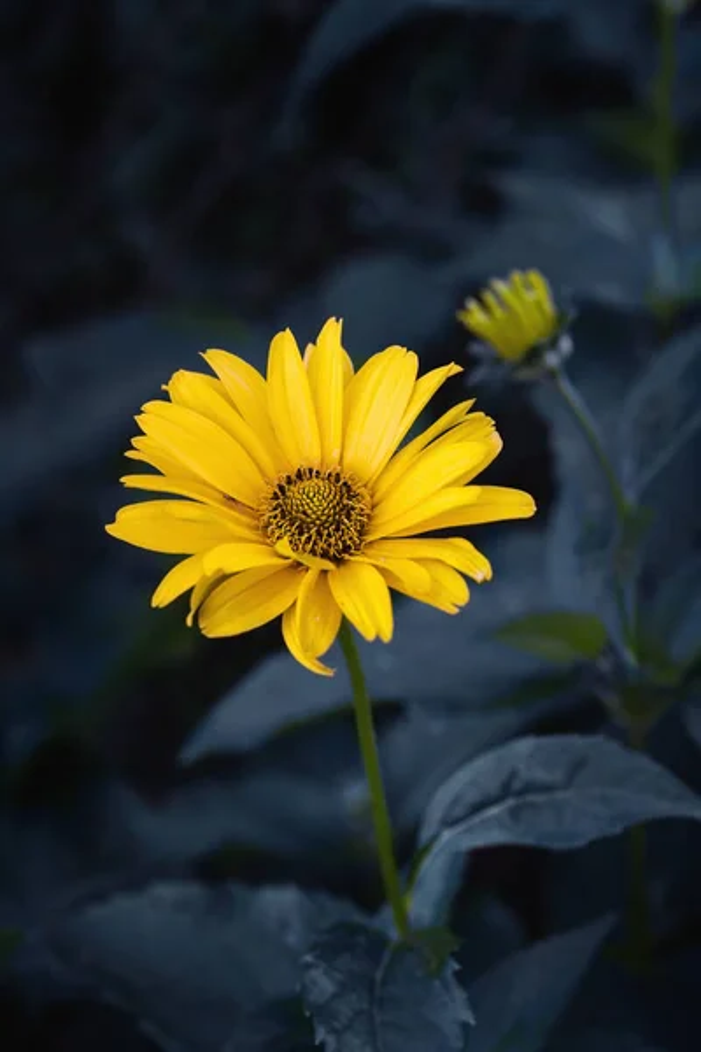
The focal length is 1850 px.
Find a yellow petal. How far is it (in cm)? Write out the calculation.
Pixel: (472, 509)
Edges: (368, 537), (531, 497)
Span in the image = √((531 - 368)² + (537 - 497)²) = 168 px
True span ≈ 2.6 cm
Depth = focal length · true span / span in the image = 1850 · 2.6 / 168 = 28.6 cm
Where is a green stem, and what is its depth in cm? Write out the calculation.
Pixel: (374, 781)
Edges: (346, 623), (402, 935)
Span in the image = √((402 - 346)² + (935 - 623)²) = 317 px
True span ≈ 5.0 cm
Depth = focal length · true span / span in the image = 1850 · 5.0 / 317 = 29.2 cm
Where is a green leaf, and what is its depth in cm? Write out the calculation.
Pixel: (195, 952)
Edges: (65, 963), (360, 914)
Span in the image = √((360 - 65)² + (963 - 914)²) = 299 px
True span ≈ 5.4 cm
Depth = focal length · true span / span in the image = 1850 · 5.4 / 299 = 33.4 cm
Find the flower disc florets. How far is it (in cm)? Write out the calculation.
Pixel: (318, 514)
Edges: (263, 504), (368, 521)
Span in the image = √((368 - 263)² + (521 - 504)²) = 106 px
True span ≈ 1.8 cm
Depth = focal length · true span / span in the image = 1850 · 1.8 / 106 = 31.4 cm
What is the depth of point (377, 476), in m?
0.305
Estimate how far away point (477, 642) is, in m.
0.364
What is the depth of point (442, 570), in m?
0.272
